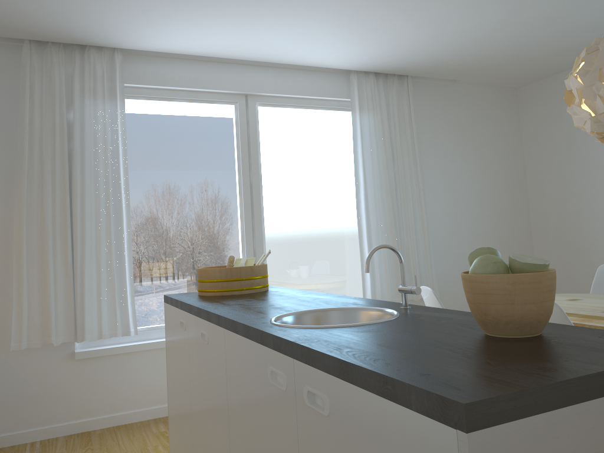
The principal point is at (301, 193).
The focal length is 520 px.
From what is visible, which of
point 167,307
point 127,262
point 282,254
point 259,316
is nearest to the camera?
point 259,316

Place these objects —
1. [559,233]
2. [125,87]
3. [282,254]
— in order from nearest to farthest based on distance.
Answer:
[125,87] → [282,254] → [559,233]

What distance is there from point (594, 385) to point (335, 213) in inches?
151

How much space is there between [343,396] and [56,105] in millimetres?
3343

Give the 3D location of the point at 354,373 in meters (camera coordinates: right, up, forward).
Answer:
(0.10, -0.34, 0.99)

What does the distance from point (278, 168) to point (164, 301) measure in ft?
6.20

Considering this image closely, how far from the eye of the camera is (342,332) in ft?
4.39

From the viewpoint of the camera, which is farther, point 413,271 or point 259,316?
point 413,271

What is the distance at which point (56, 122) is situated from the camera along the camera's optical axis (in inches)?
143

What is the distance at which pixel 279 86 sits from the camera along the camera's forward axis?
4.47 meters

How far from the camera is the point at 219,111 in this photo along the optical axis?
170 inches

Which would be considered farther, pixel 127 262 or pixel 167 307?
pixel 127 262

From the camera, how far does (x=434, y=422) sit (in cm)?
78

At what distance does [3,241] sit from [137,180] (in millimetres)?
987

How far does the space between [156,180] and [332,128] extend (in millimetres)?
1651

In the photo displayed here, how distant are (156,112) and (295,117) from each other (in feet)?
3.92

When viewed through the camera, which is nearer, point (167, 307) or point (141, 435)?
point (167, 307)

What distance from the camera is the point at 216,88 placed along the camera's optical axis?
4.23 m

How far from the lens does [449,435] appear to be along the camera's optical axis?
75 centimetres

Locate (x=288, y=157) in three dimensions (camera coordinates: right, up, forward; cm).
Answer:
(-12, 31, 453)

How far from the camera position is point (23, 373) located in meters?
3.46

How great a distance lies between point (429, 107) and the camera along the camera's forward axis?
5.12m

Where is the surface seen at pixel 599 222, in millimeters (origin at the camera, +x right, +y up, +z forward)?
(2740, -263, 4807)
